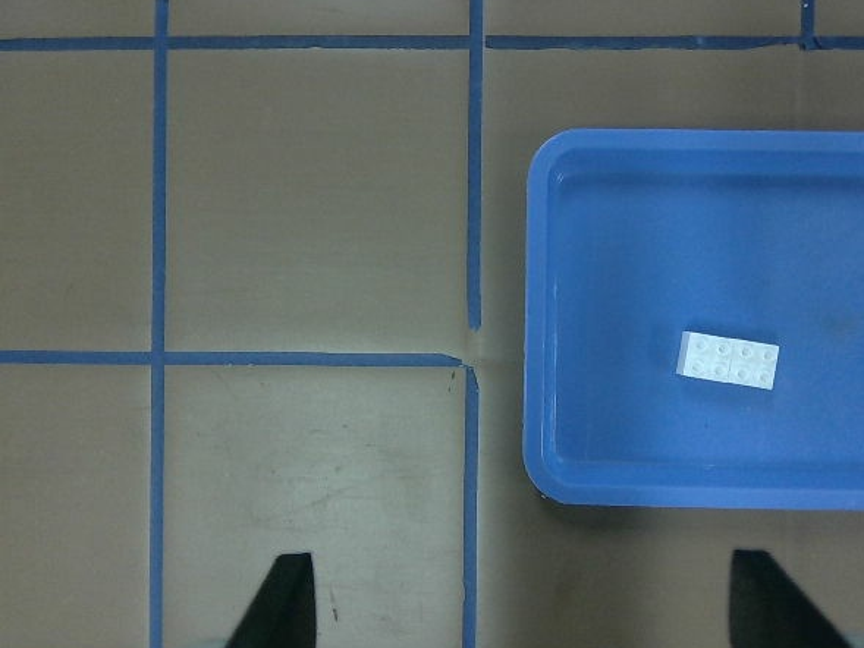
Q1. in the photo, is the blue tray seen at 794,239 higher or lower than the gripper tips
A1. Higher.

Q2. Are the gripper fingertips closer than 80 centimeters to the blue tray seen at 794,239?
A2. Yep.

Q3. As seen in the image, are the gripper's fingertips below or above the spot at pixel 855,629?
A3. Above.

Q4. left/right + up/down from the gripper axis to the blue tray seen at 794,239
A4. Right: 22.3 centimeters and up: 7.4 centimeters.

